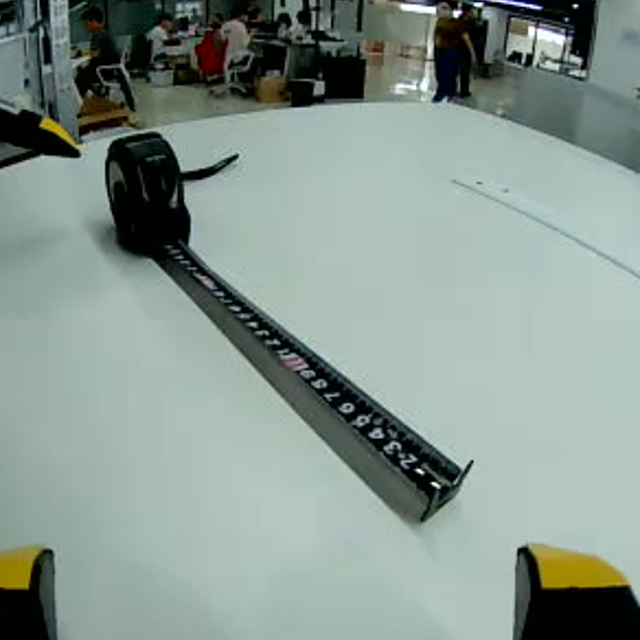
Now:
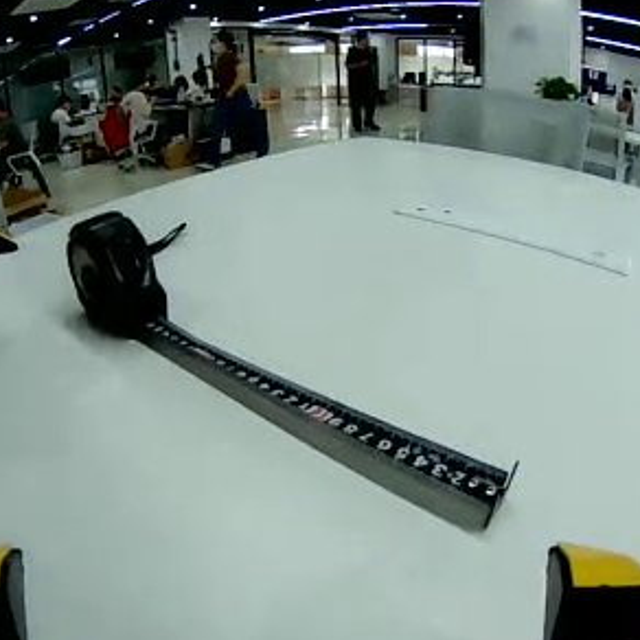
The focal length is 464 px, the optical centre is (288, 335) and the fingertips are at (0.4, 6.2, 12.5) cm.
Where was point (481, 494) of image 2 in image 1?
[426, 485]
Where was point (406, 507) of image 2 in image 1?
[354, 480]
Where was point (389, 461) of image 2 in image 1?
[347, 427]
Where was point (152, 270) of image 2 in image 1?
[180, 195]
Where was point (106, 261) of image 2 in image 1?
[135, 179]
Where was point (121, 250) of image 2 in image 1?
[150, 171]
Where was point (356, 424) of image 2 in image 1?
[326, 380]
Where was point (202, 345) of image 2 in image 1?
[209, 273]
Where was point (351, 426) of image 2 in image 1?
[321, 381]
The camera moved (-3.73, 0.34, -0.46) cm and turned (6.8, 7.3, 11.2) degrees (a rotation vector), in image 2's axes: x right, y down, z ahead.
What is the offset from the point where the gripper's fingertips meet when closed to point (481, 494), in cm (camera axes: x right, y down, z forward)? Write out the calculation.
Same point in image 1: (426, 485)
Lens distortion: too large to triangulate
Depth by eye ~ 18.4 cm
Right of the camera ~ 8.5 cm
Down from the camera ~ 7.0 cm
Offset = (right, down, depth) - fingertips = (8.5, 7.0, 18.4) - (0.4, 6.2, 12.5) = (8.1, 0.8, 5.9) cm
Between the fingers? no
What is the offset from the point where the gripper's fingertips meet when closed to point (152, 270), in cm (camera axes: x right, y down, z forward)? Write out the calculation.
Same point in image 1: (180, 195)
Lens distortion: small
Without the rotation = (180, 195) rotated by (-6.8, -7.3, -11.2) degrees = (99, 278)
Disparity in x = 99 - 152 = -53 px
Pixels from centre = 99 - 288 = -189 px
Depth = (focal length * move right - pixels from centre * move ahead) / disparity = (464 * (-3.73) - (-189) * (-0.46)) / (-53) = (-1730.72 - 86.94) / (-53) = -1817.66 / (-53) = 34.3 cm
Right of the camera ~ -10.4 cm
Down from the camera ~ -5.0 cm
Offset = (right, down, depth) - fingertips = (-10.4, -5.0, 34.3) - (0.4, 6.2, 12.5) = (-10.8, -11.2, 21.8) cm
Between the fingers? no
